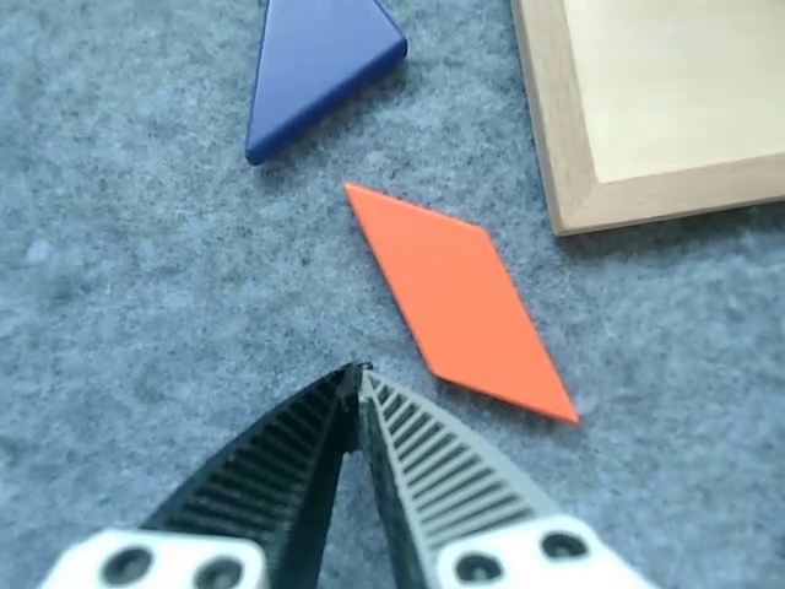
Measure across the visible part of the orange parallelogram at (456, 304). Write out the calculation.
Real span ≈ 2.5 cm
Opposite edges: (409, 328), (509, 278)
Span in pixels = sqrt((509 - 409)^2 + (328 - 278)^2) = 112 px
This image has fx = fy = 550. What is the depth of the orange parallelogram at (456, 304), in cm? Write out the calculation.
Distance = focal length * real span / span in pixels = 550 * 2.5 / 112 = 12.3 cm
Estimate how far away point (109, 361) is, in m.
0.135
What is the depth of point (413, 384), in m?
0.131
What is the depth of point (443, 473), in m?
0.090
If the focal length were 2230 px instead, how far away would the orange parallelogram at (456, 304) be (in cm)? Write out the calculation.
Distance = focal length * real span / span in pixels = 2230 * 2.5 / 112 = 49.8 cm
